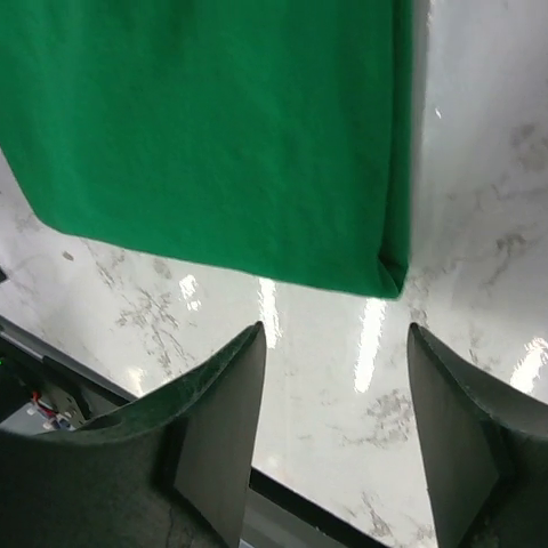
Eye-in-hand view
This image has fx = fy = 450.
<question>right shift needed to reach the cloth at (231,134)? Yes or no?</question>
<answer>no</answer>
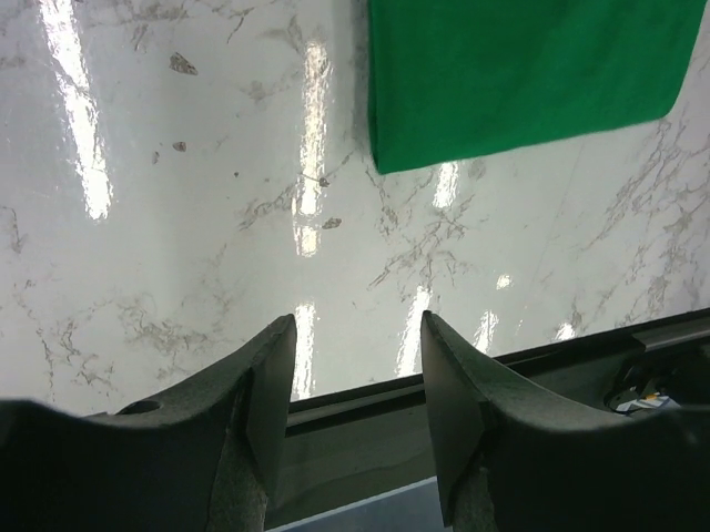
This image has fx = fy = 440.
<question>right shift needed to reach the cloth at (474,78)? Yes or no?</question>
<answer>yes</answer>
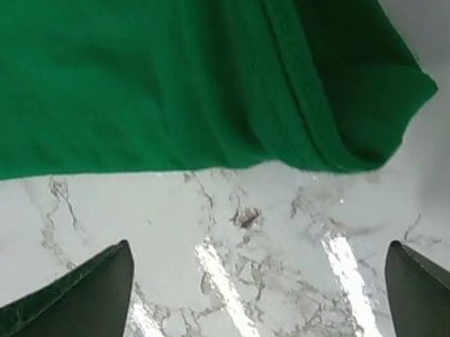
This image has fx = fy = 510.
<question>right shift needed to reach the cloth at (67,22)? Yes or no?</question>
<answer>no</answer>
